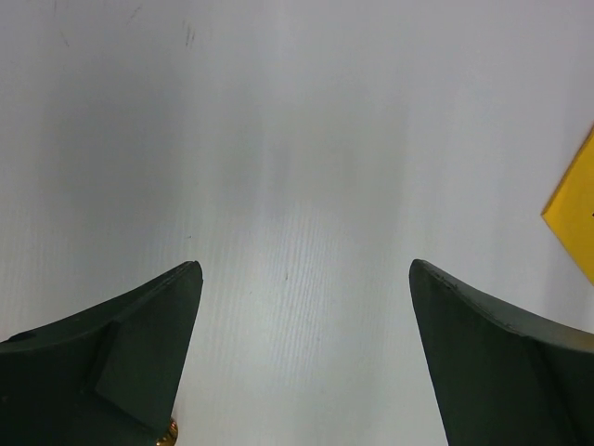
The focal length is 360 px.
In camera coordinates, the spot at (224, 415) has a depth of 0.293 metres.
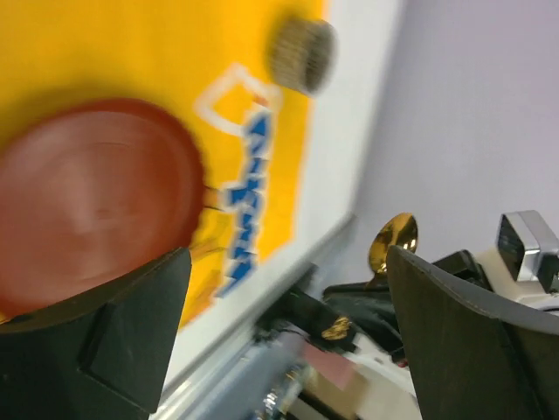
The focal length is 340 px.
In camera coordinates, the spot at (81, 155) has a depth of 0.214 metres.
